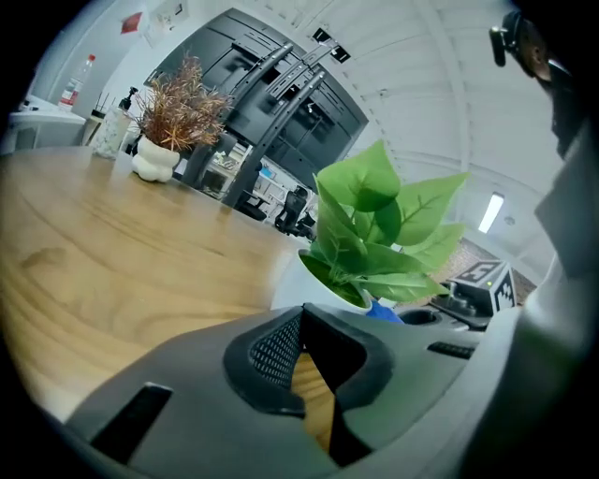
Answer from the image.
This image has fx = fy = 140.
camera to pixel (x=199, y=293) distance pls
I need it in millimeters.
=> 119 millimeters from the camera.
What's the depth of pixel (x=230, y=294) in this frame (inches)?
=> It's roughly 5.8 inches from the lens.
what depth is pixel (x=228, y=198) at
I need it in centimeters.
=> That's 55.2 centimeters.
